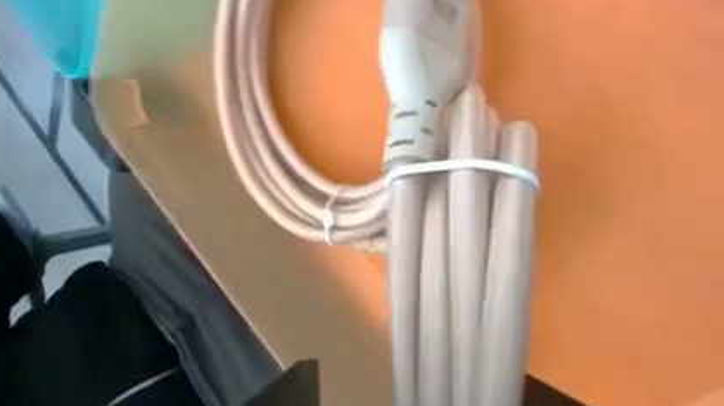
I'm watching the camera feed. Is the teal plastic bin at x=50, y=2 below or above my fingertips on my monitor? Above
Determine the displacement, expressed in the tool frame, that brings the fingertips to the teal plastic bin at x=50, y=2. 0.147m to the left, 0.088m up, 0.195m forward
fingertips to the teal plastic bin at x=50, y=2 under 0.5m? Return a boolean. True
